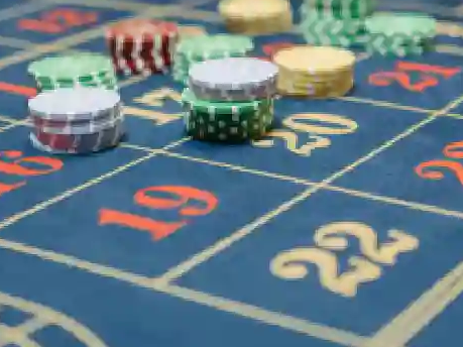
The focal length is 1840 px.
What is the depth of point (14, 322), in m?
0.613
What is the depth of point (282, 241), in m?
0.664
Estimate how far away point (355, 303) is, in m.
0.622
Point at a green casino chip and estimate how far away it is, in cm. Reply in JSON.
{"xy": [73, 71], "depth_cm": 83.4}
